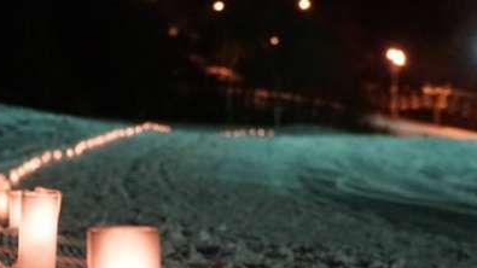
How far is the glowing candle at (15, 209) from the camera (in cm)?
1103.1
